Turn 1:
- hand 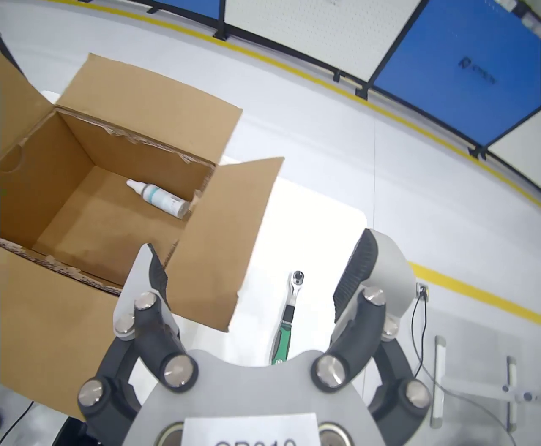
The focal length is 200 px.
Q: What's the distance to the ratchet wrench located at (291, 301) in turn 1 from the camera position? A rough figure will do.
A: Roughly 425 mm
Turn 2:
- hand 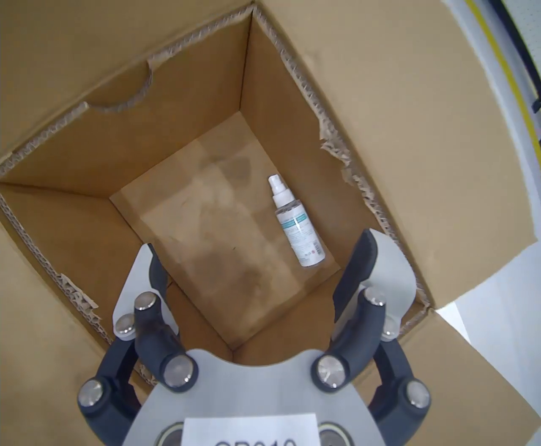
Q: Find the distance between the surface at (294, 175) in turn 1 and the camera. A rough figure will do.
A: Roughly 1383 mm
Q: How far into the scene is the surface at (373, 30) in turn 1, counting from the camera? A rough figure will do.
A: Roughly 1598 mm
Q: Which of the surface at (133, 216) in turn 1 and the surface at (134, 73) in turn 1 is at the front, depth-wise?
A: The surface at (134, 73) in turn 1
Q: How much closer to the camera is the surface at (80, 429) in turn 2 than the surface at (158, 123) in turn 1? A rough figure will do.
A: 202 mm
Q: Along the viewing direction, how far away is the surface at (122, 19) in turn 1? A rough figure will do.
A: Roughly 1714 mm
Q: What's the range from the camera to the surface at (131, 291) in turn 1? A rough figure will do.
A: Roughly 88 mm
